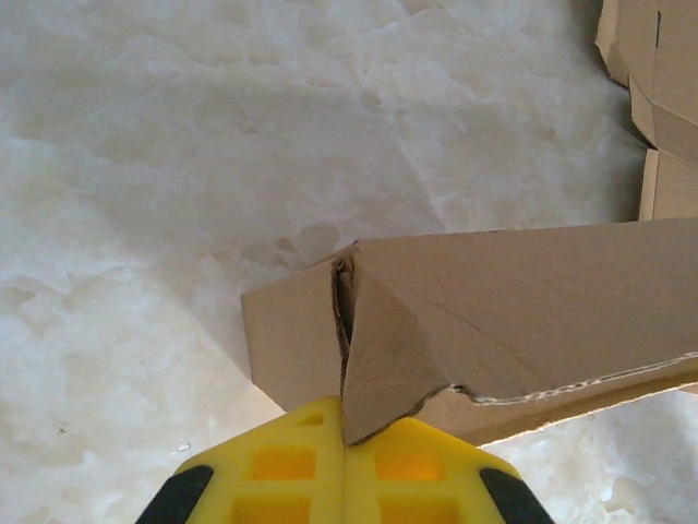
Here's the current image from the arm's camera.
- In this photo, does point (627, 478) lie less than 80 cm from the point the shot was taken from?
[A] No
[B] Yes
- B
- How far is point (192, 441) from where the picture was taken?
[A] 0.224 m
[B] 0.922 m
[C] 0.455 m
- A
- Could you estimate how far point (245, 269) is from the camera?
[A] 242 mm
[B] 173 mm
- A
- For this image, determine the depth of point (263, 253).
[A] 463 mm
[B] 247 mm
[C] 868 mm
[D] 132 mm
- B
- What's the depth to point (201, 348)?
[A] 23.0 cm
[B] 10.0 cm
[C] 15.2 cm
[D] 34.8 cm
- A
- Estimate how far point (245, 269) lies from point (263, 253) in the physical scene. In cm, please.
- 1.3 cm
